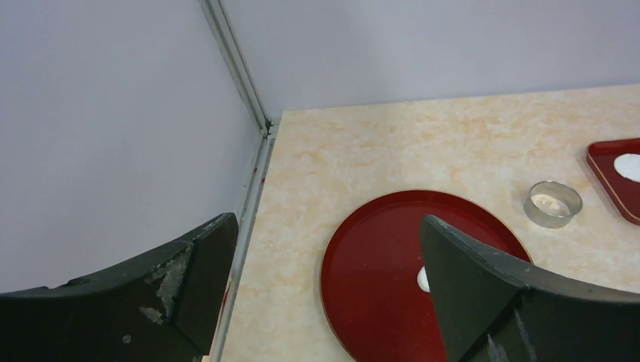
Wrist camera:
Q: hmm, the red plate near (379,308)... left of my hand or right?
(1) left (2) right
A: (2) right
Q: Along the gripper's pointing direction, how far is the fingertip plane from the red plate near (379,308)?
(1) 6 inches (2) 3 inches
A: (2) 3 inches
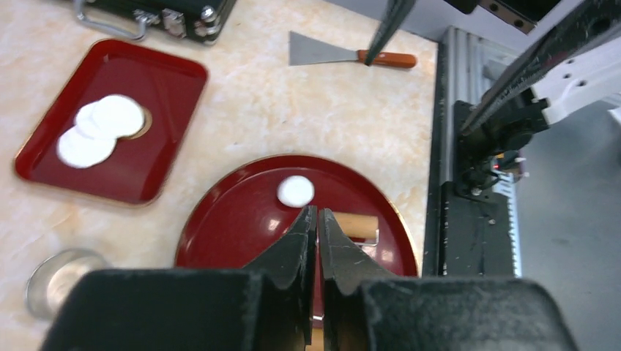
Q: hmm, the wooden roller near (359,226)... left of my hand or right?
(1) right (2) left
A: (1) right
Q: Along the gripper's pointing direction, how far is the fingertip plane from the wooden roller near (359,226)?
(1) 5 inches (2) 4 inches
A: (1) 5 inches
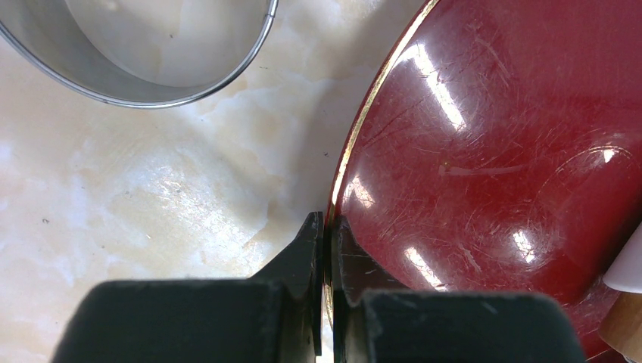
Q: hmm, the red plate near (487,193)... left of my hand or right?
(1) right (2) left
A: (1) right
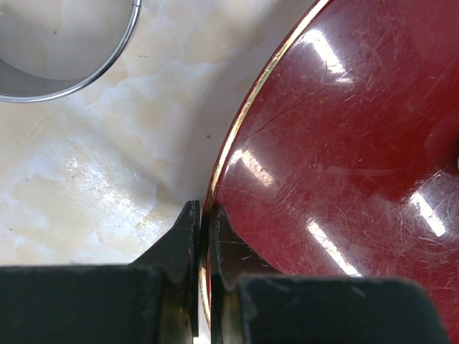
Q: hmm, the red plate near (343,193)... left of my hand or right?
(1) right (2) left
A: (1) right
